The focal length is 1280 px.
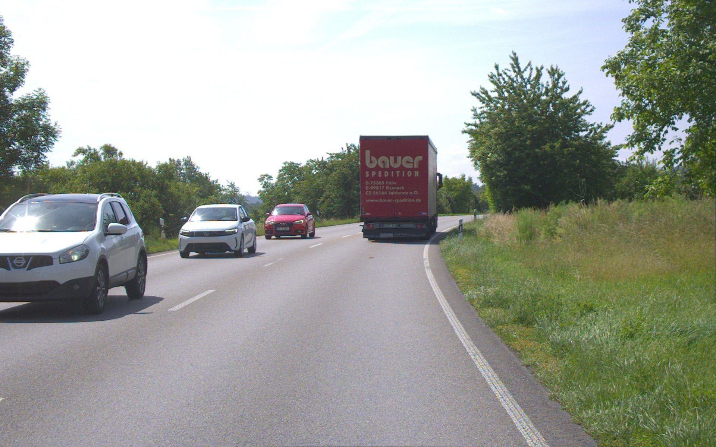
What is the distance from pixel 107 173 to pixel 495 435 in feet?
178

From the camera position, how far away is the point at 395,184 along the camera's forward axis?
46.5 m

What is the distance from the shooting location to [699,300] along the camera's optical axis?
16.5 m

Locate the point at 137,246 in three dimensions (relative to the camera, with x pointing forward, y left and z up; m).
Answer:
(18.82, 3.21, -0.41)

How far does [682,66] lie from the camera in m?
25.6

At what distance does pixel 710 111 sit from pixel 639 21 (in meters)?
3.50

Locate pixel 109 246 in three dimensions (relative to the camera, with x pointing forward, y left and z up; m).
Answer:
(17.79, 3.43, -0.38)

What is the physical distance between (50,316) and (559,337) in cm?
713

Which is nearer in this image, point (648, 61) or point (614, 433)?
point (614, 433)

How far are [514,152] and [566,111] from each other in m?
3.54

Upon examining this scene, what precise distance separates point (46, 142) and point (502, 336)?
1606 inches

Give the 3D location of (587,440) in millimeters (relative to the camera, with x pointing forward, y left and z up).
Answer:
(8328, -1513, -1439)

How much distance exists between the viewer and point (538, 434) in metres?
8.50

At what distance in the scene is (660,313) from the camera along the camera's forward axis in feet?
48.4

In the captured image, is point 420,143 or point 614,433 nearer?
point 614,433

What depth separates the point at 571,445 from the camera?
810 cm

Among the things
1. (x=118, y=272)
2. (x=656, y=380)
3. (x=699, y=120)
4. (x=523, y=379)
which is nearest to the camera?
(x=656, y=380)

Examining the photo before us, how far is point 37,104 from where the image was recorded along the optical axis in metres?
52.1

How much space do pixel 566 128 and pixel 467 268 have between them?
136ft

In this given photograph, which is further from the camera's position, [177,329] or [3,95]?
[3,95]

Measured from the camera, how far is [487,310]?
17.9 meters

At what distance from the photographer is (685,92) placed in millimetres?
25353

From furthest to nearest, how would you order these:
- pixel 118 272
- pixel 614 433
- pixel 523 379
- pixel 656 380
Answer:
pixel 118 272, pixel 523 379, pixel 656 380, pixel 614 433
